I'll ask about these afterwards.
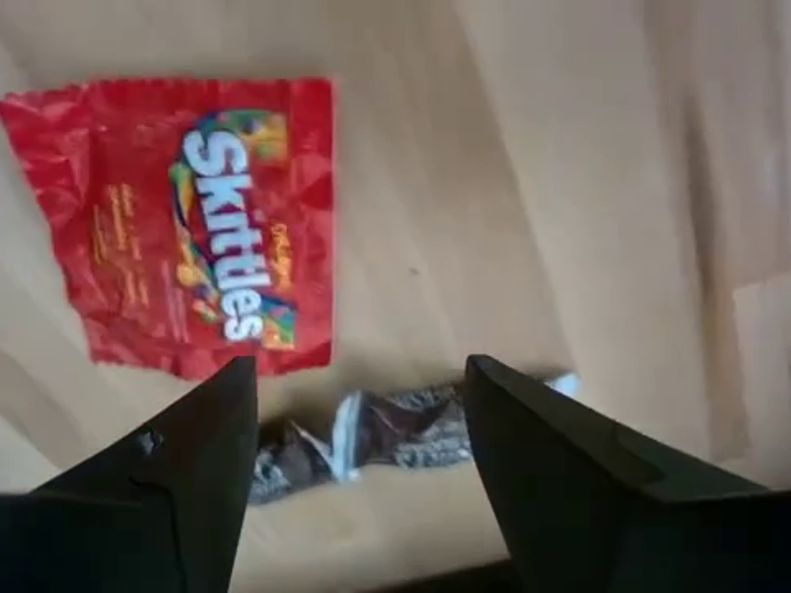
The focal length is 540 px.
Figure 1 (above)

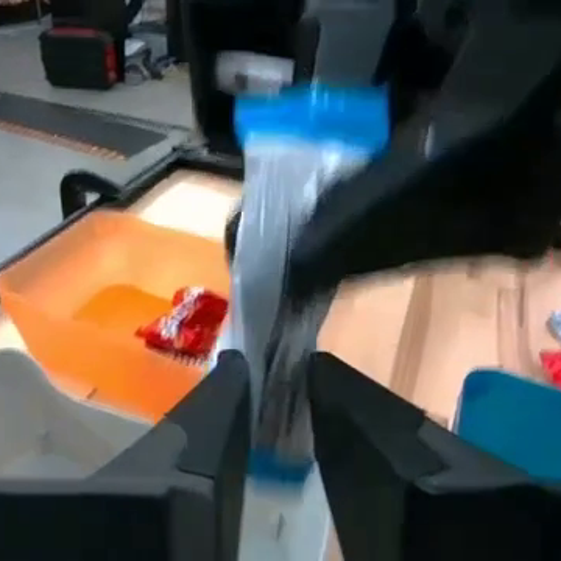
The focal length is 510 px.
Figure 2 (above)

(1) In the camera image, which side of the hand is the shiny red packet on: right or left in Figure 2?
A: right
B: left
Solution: B
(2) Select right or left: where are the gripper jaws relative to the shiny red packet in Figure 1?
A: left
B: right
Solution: B
